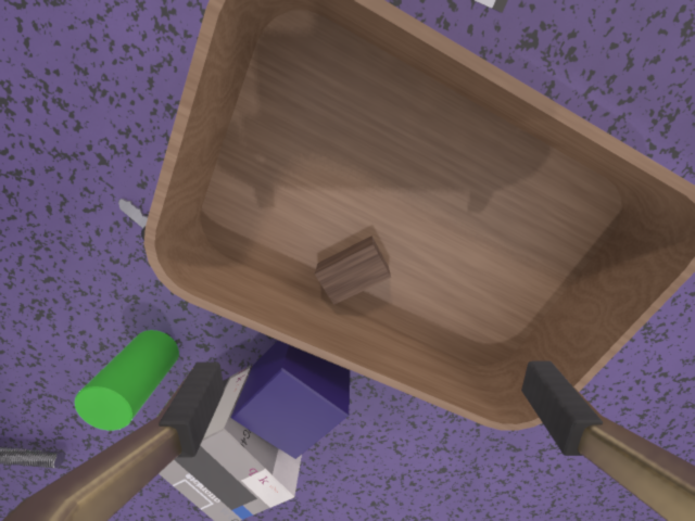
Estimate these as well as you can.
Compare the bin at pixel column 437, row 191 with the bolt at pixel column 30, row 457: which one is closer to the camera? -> The bin.
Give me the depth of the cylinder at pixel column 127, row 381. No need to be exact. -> 20 cm.
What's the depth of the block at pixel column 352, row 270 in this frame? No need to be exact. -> 20 cm.
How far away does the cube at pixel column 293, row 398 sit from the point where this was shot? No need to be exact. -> 19 cm.
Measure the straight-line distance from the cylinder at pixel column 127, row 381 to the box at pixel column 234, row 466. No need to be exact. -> 8 cm.
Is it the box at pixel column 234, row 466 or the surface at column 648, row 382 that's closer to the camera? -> The box at pixel column 234, row 466.
